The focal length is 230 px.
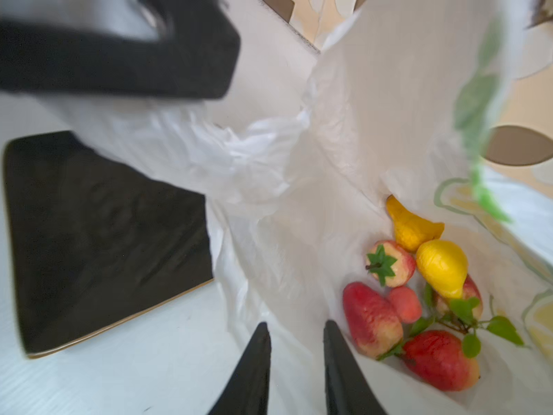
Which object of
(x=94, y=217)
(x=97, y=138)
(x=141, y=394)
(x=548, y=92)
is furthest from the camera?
(x=548, y=92)

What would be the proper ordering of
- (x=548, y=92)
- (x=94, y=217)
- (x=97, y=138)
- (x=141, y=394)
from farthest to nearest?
(x=548, y=92), (x=94, y=217), (x=141, y=394), (x=97, y=138)

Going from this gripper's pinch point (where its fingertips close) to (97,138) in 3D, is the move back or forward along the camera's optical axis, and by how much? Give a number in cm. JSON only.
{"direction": "back", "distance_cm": 3.9}

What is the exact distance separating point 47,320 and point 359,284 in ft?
0.91

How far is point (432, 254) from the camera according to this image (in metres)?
0.25

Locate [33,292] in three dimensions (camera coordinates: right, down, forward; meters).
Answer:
(-0.193, 0.063, 0.207)

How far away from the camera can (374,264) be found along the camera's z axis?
0.27 m

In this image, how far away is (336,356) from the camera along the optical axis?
0.239ft

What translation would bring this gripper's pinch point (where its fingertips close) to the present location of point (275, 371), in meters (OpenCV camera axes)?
(-0.007, 0.101, 0.134)

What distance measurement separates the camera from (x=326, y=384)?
0.294ft

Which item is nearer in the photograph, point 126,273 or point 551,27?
point 126,273

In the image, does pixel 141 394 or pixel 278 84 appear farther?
pixel 278 84

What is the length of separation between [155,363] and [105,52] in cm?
24.3

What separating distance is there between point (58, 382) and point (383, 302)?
0.948 feet

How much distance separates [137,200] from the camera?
0.27m

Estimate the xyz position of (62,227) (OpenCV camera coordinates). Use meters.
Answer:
(-0.199, 0.017, 0.238)

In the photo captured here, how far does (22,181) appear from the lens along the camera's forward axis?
9.64 inches

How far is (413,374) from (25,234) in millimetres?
394

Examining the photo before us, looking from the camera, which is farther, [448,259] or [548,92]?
[548,92]

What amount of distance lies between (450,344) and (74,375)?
1.115 ft

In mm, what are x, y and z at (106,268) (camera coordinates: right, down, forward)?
(-153, 52, 229)

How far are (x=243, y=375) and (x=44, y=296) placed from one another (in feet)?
0.74

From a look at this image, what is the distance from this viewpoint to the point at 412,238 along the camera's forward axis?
0.27 m

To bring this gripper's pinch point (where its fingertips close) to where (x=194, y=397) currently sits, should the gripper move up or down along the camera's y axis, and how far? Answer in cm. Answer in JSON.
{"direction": "down", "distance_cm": 10.6}

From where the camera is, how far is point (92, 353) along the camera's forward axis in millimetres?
213

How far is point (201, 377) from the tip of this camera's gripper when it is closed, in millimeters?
173

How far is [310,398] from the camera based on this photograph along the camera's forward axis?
221mm
